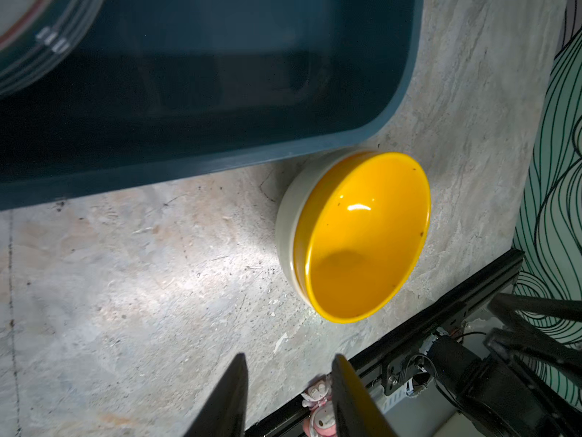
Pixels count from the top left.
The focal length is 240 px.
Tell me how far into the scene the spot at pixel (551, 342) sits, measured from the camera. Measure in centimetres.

14.4 centimetres.

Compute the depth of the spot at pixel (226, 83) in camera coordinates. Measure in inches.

6.4 inches.

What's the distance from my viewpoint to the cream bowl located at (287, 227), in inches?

6.1 inches.

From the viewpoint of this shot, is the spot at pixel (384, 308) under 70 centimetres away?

Yes.

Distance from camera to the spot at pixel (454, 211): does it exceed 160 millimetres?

Yes.

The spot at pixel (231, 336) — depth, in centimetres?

21.8 centimetres.

